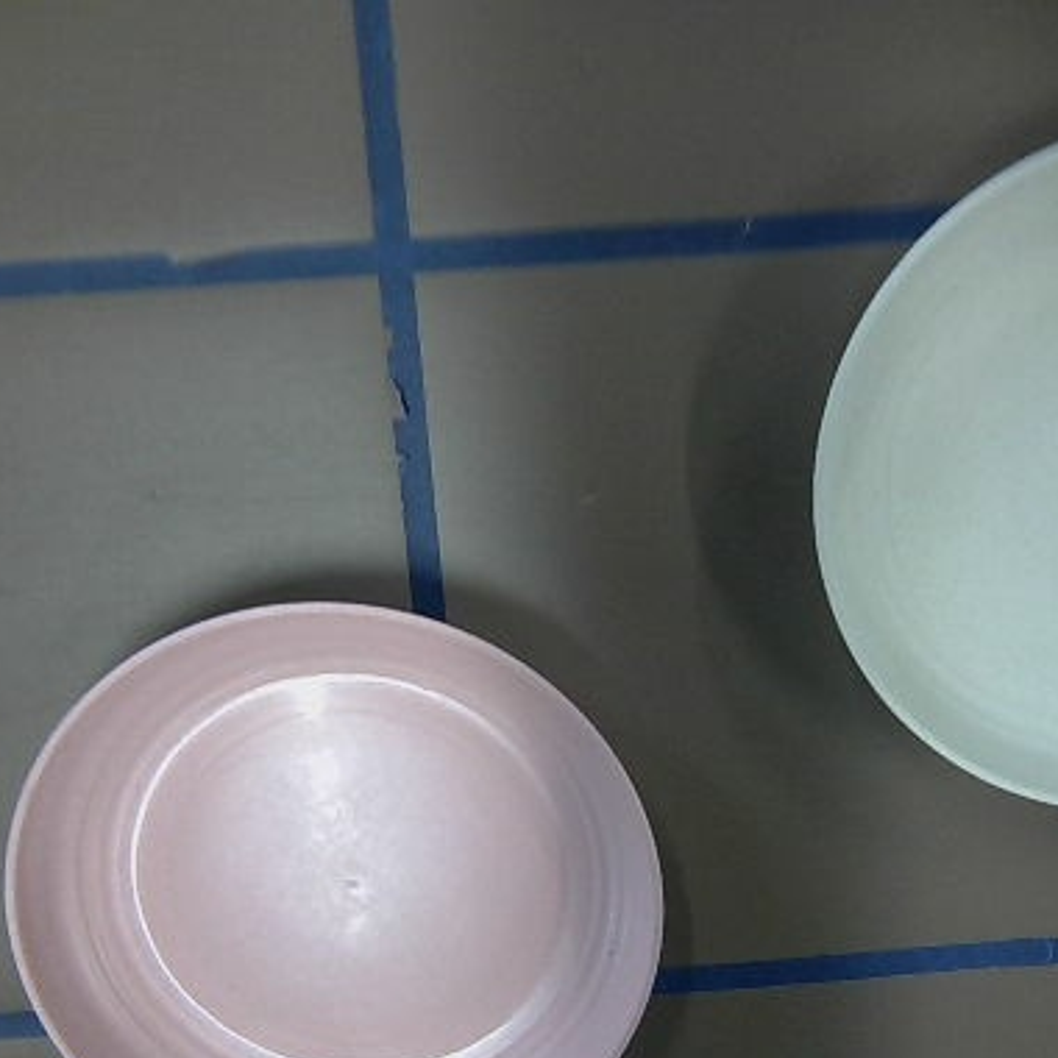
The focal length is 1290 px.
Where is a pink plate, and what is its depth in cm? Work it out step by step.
Position in the image: (329, 861)
Edge pixels: (12, 843), (658, 947)
Size in the image = sqrt((658 - 12)^2 + (947 - 843)^2) = 654 px
True size ≈ 19.6 cm
Depth = focal length * true size / size in the image = 1290 * 19.6 / 654 = 38.7 cm
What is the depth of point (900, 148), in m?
0.338
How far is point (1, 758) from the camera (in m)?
0.389
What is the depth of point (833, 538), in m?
0.344
